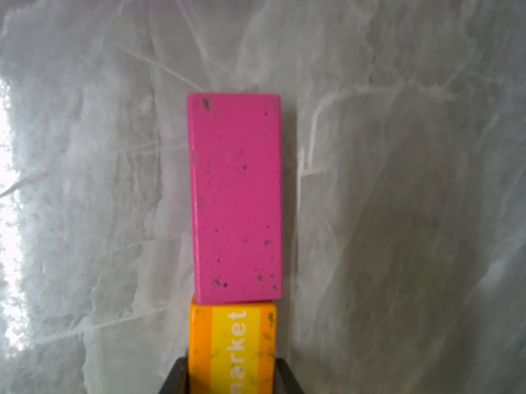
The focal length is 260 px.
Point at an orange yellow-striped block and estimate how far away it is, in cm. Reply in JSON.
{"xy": [231, 330], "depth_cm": 8.3}
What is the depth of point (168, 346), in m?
0.10
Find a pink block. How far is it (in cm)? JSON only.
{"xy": [234, 121], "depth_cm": 7.8}
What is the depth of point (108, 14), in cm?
8.4
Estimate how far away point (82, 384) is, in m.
0.09
